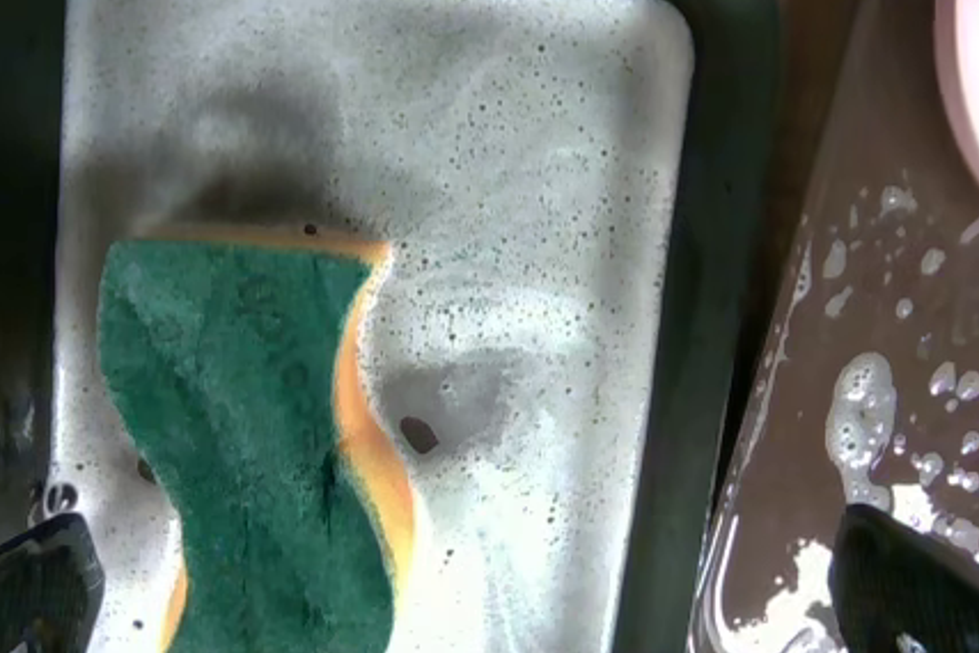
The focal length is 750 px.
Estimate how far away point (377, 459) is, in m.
0.208
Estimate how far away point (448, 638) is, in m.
0.237
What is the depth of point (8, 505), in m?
0.212
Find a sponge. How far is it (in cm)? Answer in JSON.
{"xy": [225, 317], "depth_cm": 18.0}
